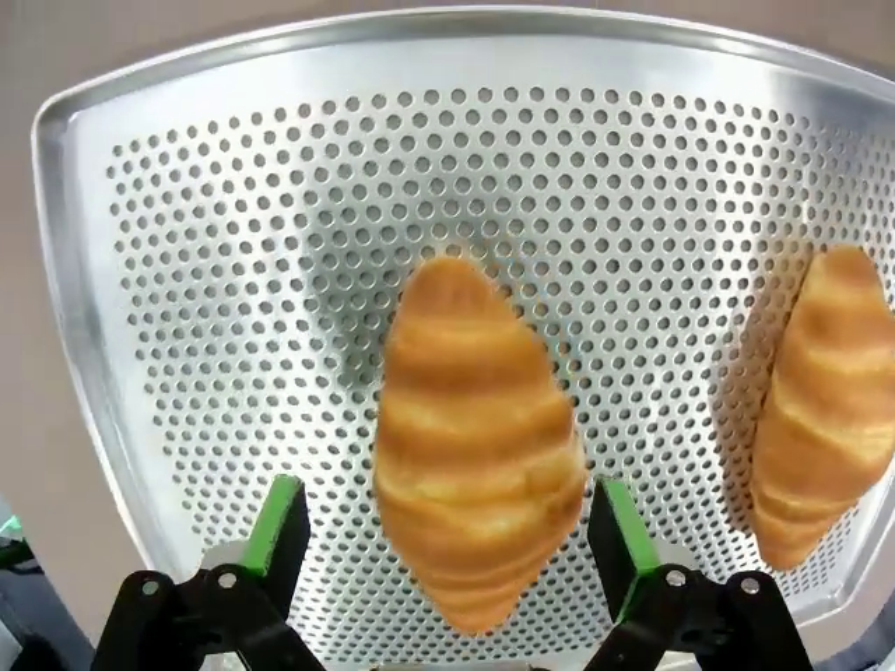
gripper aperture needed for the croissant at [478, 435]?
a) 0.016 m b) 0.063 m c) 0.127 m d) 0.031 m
b
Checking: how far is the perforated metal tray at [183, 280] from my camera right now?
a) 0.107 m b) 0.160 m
b
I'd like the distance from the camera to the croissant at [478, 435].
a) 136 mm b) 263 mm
a
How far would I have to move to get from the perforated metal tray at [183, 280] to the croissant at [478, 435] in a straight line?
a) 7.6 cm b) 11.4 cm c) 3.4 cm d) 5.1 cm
b
